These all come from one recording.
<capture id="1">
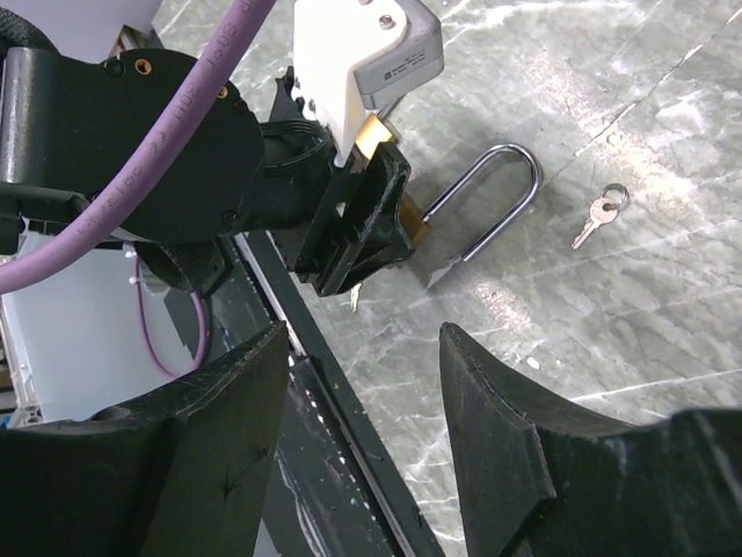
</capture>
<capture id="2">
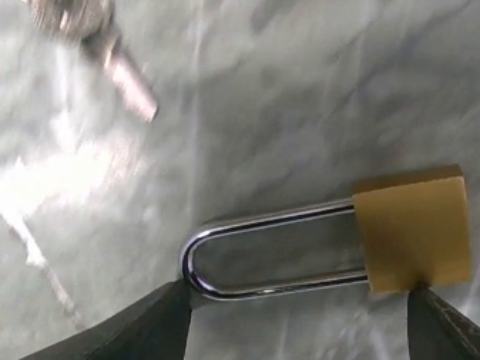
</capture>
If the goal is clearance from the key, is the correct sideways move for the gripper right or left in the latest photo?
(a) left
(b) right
b
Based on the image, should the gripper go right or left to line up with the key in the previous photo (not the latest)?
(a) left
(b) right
b
